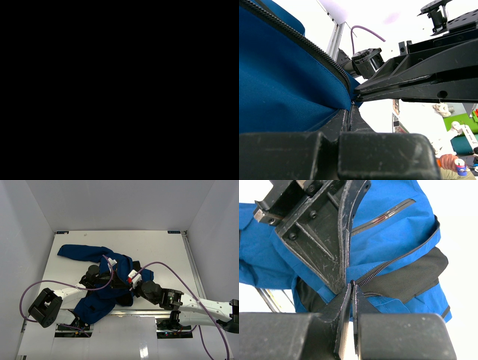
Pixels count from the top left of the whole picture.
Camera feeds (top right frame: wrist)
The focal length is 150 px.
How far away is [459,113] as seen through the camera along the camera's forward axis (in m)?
2.130

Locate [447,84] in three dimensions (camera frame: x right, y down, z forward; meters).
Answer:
(0.082, -0.006, 0.130)

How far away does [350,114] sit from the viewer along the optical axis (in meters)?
0.112

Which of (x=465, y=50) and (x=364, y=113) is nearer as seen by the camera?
(x=465, y=50)

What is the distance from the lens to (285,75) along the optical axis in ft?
0.441

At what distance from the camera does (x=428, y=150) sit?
3.1cm

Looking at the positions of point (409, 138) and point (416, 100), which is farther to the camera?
point (416, 100)

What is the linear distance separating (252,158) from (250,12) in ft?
0.396

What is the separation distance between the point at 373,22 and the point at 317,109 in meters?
0.625

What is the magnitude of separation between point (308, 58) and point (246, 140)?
0.098 metres

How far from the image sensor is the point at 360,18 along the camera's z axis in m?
0.637

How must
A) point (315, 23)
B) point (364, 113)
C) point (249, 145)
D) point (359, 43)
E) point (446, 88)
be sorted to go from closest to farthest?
point (249, 145) → point (446, 88) → point (315, 23) → point (364, 113) → point (359, 43)

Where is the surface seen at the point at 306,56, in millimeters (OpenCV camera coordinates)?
(-41, -29, 122)

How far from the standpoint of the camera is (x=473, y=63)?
4.72 inches

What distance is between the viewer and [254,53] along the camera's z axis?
126 mm

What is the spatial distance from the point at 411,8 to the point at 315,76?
2.062 feet

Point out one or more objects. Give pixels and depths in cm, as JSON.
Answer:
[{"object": "black toothed zip", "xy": [313, 51], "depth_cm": 12.1}]

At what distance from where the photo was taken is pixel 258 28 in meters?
0.115
